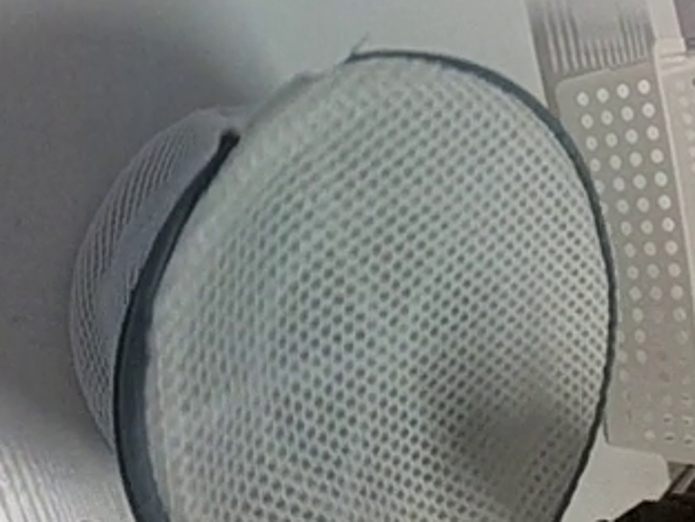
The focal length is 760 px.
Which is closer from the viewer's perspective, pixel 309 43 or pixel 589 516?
pixel 309 43

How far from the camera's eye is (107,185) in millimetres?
279

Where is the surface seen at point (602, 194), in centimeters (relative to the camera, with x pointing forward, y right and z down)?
(48.1, 16.8, -4.2)

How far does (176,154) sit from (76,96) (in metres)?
0.05

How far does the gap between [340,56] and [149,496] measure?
26.7cm

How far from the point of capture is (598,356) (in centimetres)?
22.4

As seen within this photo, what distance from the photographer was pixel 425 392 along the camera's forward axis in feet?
0.63

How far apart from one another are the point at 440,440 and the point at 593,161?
33.5 centimetres

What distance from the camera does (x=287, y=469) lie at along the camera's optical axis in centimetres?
16.8

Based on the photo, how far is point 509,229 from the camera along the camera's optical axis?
0.651 feet

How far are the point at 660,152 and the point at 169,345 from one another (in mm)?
384

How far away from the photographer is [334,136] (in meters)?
0.17

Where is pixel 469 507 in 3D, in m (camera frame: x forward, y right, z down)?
(0.203, 0.034, 0.069)

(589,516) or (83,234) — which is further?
(589,516)

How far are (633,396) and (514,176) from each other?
0.36 meters

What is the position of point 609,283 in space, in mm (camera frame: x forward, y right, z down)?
(224, 80, 8)

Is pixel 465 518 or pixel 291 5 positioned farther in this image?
pixel 291 5

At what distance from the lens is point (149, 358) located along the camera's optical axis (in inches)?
5.72

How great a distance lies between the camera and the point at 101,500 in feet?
0.89

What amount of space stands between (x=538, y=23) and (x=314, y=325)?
0.39 meters

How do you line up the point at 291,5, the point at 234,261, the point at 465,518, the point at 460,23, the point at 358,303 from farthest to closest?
the point at 460,23 → the point at 291,5 → the point at 465,518 → the point at 358,303 → the point at 234,261

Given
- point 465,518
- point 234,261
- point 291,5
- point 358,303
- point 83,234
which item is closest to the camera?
point 234,261

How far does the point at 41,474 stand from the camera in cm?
25.5
